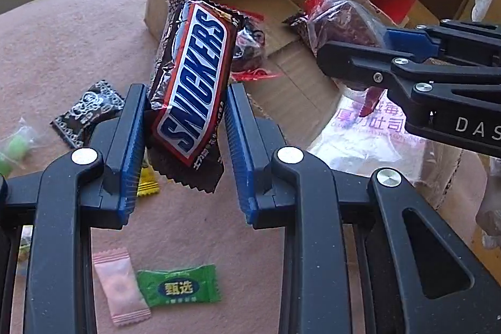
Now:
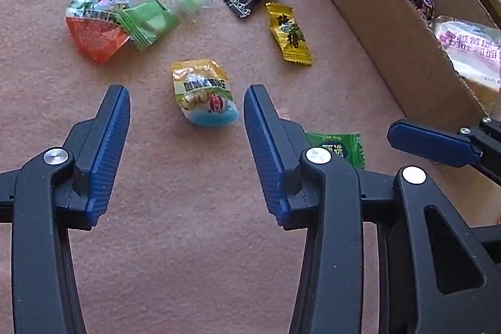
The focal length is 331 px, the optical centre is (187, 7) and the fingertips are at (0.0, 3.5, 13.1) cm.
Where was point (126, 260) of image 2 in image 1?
out of view
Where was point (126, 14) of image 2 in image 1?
out of view
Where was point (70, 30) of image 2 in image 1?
out of view
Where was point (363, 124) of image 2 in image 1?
[230, 245]
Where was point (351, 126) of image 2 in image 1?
[212, 251]
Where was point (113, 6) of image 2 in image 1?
out of view
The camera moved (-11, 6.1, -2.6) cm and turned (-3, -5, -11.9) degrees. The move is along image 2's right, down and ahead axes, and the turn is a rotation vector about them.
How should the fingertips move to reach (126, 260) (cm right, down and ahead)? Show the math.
In image 1: out of view, so can't triangulate
Estimated depth ≈ 11.2 cm
Right of the camera ≈ -2.7 cm
Down from the camera ≈ 11.1 cm
From the fingertips = (right, down, depth) - fingertips = (-2.7, 11.1, 11.2) - (0.0, 3.5, 13.1) = (-2.7, 7.6, -1.9) cm
If I closed now, would that point be between the fingertips? no
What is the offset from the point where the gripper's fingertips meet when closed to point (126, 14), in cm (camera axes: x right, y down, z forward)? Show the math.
In image 1: out of view, so can't triangulate
Estimated depth ≈ 18.1 cm
Right of the camera = (x - centre x) · depth / focal length = (126 - 187) · 18.1 / 331 = -3.3 cm
Down from the camera = (y - centre y) · depth / focal length = (14 - 7) · 18.1 / 331 = 0.4 cm
From the fingertips = (right, down, depth) - fingertips = (-3.3, 0.4, 18.1) - (0.0, 3.5, 13.1) = (-3.3, -3.1, 5.0) cm
If I closed now, would that point be between the fingertips? no
